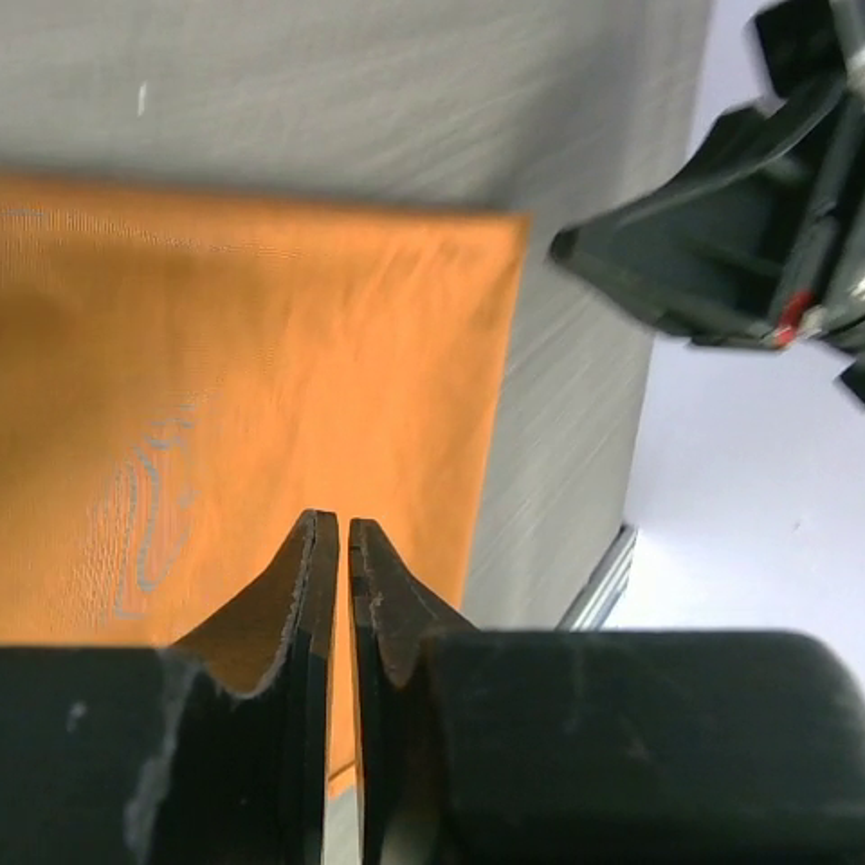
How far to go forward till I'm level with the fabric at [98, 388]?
2.9 cm.
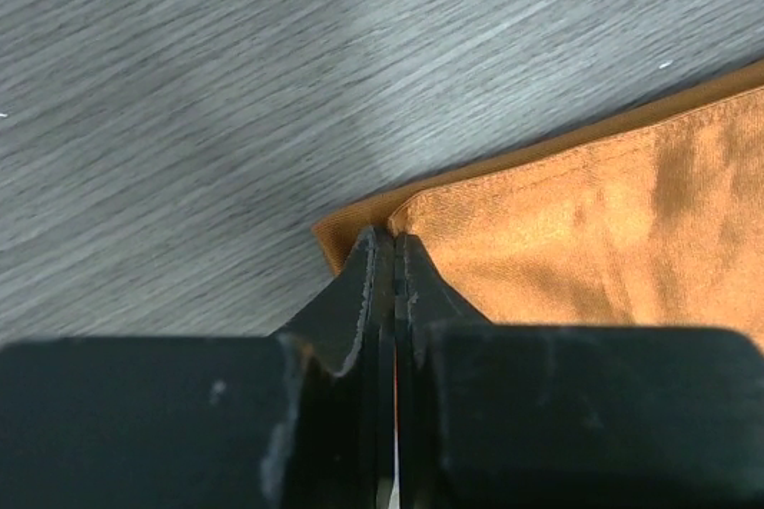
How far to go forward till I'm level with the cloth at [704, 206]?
2.3 cm.
